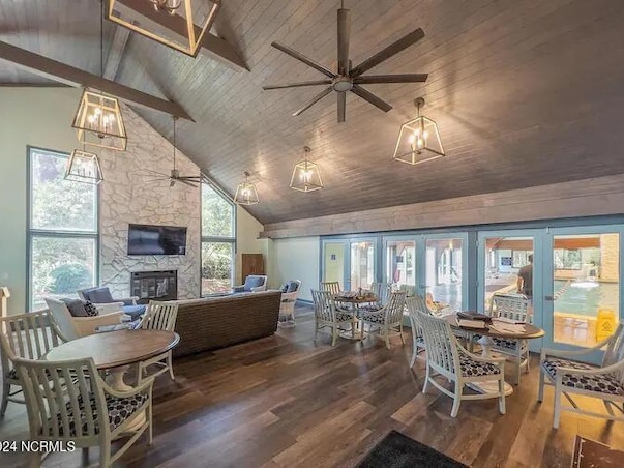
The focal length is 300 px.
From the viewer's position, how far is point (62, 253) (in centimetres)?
641

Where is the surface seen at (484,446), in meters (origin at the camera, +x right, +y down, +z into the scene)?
(1.43, 1.76, 2.50)

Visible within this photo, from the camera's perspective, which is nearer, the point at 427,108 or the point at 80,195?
the point at 427,108

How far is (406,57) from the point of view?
3.45m

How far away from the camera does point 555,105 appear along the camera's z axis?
338 cm

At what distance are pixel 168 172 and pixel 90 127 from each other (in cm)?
488

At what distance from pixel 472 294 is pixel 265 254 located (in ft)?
21.3

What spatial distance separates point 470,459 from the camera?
7.71 ft

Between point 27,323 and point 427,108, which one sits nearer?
point 27,323

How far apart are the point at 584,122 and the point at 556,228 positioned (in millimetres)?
1878

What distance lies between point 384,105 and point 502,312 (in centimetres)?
352

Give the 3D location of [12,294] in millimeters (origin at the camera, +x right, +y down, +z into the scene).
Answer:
(-5964, 1204, 5755)

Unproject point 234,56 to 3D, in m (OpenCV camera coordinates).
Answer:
(-1.17, -2.67, 4.43)

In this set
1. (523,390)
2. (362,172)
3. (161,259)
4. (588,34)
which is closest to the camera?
(588,34)

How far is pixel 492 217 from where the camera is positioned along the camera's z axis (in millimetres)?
5128

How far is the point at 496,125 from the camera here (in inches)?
153

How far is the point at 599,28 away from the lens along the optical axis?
8.59 ft

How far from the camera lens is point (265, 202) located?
28.5ft

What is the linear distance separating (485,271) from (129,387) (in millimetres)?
5733

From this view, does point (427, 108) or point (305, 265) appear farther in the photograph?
point (305, 265)

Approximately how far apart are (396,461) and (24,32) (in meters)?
7.38

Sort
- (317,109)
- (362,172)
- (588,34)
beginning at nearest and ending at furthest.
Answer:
(588,34) < (317,109) < (362,172)

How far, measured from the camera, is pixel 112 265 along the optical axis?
6.98 metres
